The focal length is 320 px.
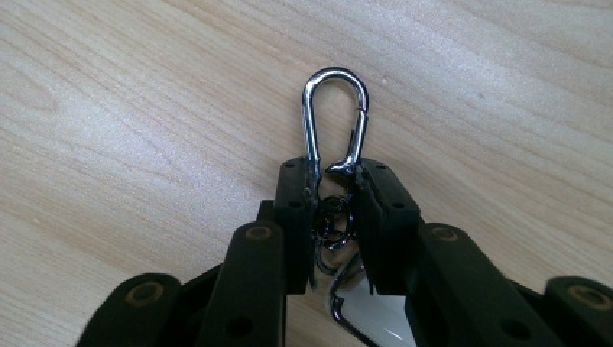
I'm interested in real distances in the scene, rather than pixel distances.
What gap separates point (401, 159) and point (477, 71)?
0.037m

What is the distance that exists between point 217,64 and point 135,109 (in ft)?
0.104

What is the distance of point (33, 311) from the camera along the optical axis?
0.117 metres

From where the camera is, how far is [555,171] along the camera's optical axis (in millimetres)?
107

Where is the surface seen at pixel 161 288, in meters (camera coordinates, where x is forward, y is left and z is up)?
(0.060, 0.028, -0.022)

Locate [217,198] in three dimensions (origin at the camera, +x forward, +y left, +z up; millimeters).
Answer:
(109, 31, -9)

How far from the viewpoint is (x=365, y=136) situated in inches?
4.16

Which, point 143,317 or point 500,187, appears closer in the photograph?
point 143,317

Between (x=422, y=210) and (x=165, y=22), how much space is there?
106mm

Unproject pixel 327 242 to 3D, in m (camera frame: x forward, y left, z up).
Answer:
(0.093, -0.006, -0.020)

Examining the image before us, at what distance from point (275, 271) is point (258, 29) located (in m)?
0.077

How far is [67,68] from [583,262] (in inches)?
7.56

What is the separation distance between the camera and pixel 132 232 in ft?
0.365

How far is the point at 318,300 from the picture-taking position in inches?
4.00

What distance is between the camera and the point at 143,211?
0.110 metres

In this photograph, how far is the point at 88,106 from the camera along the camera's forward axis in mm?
105

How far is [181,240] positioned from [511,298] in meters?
0.099

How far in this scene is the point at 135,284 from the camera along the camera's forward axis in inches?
2.40

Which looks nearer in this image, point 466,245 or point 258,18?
point 466,245

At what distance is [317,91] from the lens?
0.103m

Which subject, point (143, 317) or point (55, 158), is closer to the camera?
point (143, 317)
